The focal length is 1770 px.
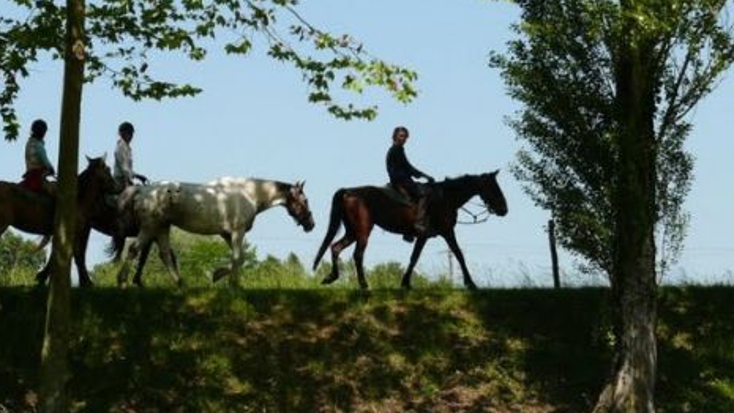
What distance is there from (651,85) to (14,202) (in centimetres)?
1009

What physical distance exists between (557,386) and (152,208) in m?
7.16

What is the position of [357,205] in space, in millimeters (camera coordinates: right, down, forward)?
(-161, -14, 30208)

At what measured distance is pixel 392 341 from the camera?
93.0 ft

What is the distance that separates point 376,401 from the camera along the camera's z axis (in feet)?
88.0

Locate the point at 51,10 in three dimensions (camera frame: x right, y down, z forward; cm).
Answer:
(-417, -260, 2343)

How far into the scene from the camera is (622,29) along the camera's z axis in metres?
27.0

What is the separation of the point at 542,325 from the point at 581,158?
325cm

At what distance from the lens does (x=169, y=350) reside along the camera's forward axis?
26742 mm

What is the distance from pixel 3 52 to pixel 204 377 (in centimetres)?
580

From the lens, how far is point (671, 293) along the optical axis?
31053 mm

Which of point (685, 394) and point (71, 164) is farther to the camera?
point (685, 394)

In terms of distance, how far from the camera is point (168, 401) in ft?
84.4

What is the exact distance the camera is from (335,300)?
29138 millimetres

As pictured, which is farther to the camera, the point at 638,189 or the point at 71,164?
the point at 638,189

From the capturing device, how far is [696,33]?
2734 centimetres

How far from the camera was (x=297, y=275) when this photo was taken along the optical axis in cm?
3212

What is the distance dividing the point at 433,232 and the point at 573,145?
3352 mm

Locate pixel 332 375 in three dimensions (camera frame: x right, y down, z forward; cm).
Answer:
(-53, 260, 2717)

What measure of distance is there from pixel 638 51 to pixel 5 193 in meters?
10.0

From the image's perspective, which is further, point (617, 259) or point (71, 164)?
point (617, 259)
